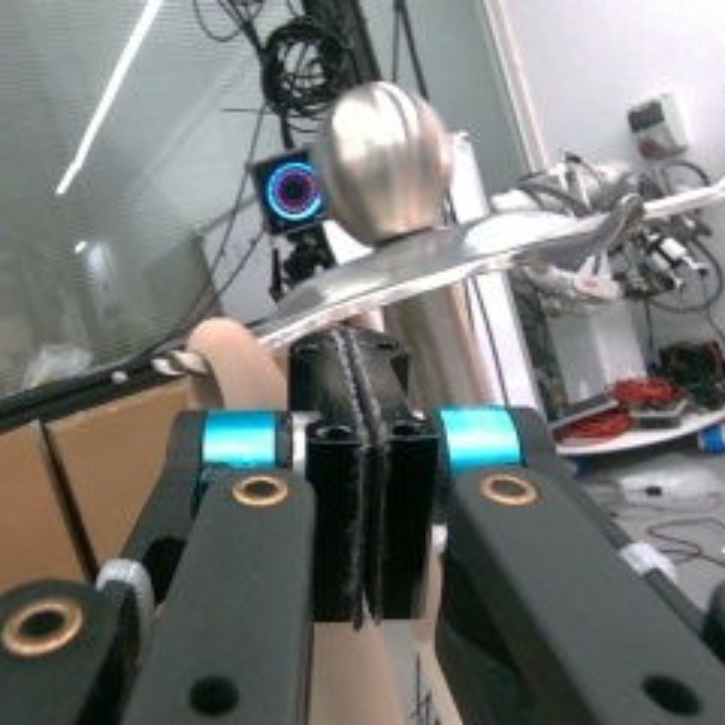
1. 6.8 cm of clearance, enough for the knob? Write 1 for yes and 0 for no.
1
